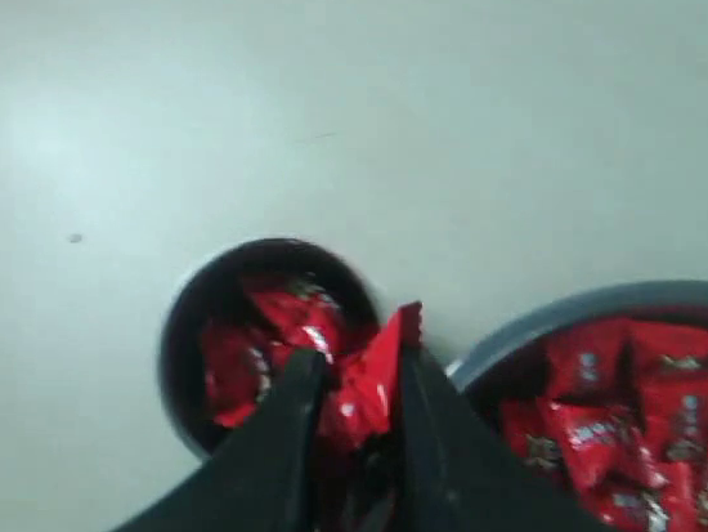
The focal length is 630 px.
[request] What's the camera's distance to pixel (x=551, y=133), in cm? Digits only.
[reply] 26.3
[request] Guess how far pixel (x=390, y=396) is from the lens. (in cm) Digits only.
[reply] 10.3
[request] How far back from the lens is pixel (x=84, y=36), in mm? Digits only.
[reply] 297
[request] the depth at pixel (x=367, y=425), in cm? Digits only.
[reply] 10.1
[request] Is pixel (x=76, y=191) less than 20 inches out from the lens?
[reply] yes
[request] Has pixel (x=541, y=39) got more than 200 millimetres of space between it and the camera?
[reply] yes
